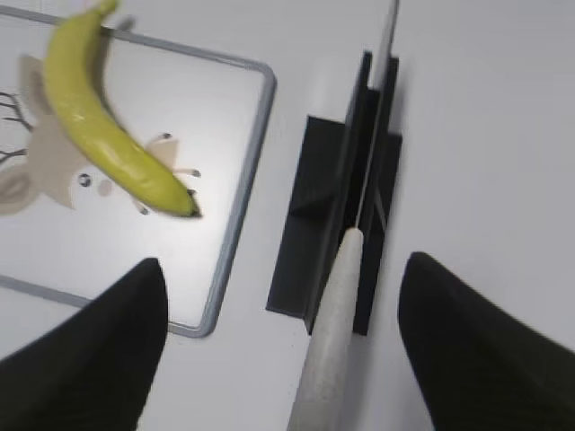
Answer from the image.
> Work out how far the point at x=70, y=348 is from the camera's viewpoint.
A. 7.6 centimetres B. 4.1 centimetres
A. 7.6 centimetres
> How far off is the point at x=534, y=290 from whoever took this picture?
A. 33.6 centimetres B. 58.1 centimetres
A. 33.6 centimetres
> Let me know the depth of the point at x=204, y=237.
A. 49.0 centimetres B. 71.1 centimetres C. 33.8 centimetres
C. 33.8 centimetres
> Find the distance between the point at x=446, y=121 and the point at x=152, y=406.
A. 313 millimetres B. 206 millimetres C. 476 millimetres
A. 313 millimetres
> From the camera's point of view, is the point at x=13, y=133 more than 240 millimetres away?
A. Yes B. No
A. Yes
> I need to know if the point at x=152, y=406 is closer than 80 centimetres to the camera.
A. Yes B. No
A. Yes
